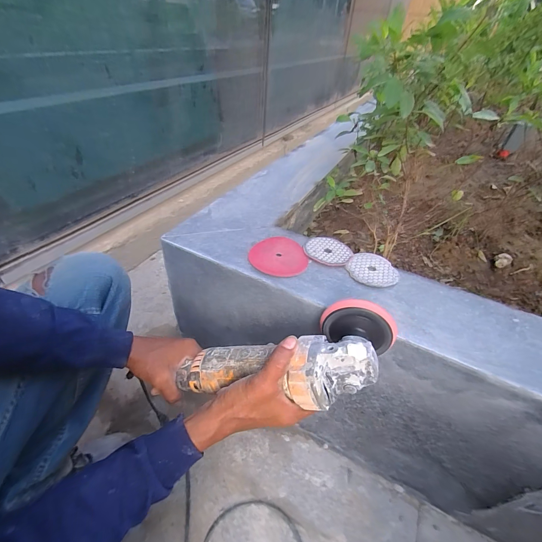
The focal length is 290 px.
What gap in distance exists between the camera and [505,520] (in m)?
0.48

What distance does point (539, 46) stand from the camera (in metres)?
0.86

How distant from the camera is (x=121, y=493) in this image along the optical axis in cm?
28.6

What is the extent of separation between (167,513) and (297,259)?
526 millimetres

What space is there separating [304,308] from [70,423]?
1.384 feet

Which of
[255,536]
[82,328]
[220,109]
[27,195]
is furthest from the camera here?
[220,109]

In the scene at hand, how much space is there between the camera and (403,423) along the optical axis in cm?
46.9

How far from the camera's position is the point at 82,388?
45.4cm

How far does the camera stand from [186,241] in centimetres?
49.6

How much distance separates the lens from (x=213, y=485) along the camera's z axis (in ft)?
1.87

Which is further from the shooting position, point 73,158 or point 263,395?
point 73,158

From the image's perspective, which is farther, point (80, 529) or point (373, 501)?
point (373, 501)

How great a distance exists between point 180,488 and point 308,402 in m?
0.42

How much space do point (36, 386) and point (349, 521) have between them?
58.1 cm

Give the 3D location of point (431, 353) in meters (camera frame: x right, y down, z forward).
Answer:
(0.201, 0.103, 0.363)

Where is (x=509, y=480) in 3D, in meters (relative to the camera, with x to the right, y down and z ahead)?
(0.348, 0.306, 0.423)

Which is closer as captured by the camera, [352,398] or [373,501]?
[352,398]

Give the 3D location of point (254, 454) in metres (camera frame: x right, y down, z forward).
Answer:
(-0.035, 0.393, 0.620)

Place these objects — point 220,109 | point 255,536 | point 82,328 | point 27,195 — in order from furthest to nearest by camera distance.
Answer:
point 220,109
point 27,195
point 255,536
point 82,328

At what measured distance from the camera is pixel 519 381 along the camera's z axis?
0.34 m

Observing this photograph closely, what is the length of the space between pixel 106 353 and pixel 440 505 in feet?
2.15

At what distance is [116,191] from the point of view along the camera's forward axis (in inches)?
35.43

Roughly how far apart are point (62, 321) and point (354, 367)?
14.27 inches
